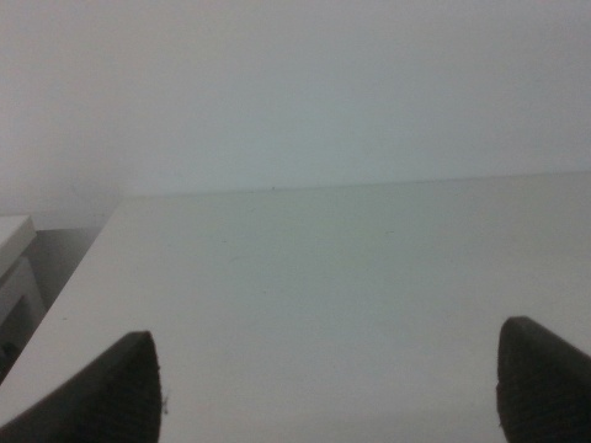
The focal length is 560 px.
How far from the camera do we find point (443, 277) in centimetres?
44.7

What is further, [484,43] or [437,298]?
[484,43]

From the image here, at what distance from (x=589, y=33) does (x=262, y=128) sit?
349mm

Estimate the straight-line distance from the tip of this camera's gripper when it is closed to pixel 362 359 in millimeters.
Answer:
257

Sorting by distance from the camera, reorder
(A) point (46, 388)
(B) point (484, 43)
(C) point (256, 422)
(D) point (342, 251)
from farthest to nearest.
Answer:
1. (B) point (484, 43)
2. (D) point (342, 251)
3. (A) point (46, 388)
4. (C) point (256, 422)

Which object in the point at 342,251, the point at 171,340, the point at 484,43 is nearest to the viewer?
the point at 171,340

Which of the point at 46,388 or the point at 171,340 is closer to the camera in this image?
the point at 46,388

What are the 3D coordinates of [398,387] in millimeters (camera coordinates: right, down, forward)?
(63, 102, 340)

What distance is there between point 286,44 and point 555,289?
13.66 inches

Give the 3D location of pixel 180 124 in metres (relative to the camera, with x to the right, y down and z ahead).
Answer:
(-0.124, -0.105, 0.612)

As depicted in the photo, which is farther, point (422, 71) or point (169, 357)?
point (422, 71)

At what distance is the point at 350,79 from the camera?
22.97 inches

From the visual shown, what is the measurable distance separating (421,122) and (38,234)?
0.462m

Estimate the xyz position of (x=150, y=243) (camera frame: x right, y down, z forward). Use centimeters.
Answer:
(-14.0, 2.1, 54.6)

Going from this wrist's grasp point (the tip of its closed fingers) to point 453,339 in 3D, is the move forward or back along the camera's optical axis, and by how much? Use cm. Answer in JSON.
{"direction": "forward", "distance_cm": 25.9}

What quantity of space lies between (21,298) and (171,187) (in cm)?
19.3

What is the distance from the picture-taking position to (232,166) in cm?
63.0

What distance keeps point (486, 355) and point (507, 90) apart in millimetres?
334

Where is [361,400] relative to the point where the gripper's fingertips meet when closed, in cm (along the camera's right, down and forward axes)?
(3.0, 7.8, 21.5)

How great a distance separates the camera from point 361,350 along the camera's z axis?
37.5 cm

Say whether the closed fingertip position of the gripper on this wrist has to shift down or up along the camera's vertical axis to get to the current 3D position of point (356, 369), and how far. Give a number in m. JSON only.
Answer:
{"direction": "down", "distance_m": 0.067}

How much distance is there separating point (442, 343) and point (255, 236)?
0.748 feet

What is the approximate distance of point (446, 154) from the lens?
0.616m

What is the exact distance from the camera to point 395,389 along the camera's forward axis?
339mm

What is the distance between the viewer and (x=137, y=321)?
1.401 ft

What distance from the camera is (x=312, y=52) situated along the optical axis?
0.573 meters

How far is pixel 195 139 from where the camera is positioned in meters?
0.618
